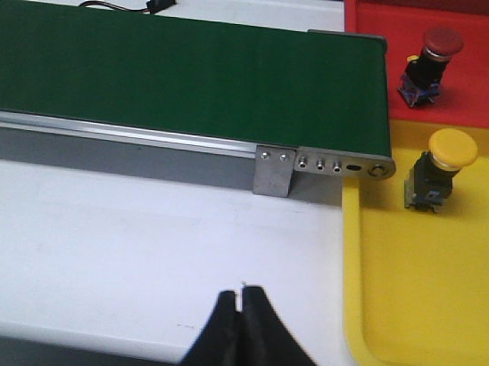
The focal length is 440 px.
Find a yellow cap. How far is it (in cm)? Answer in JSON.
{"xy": [452, 147], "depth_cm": 34.8}
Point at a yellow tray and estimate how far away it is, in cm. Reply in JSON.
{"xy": [435, 280], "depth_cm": 36.6}
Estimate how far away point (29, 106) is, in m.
0.371
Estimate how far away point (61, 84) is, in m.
0.388
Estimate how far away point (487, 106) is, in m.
0.481
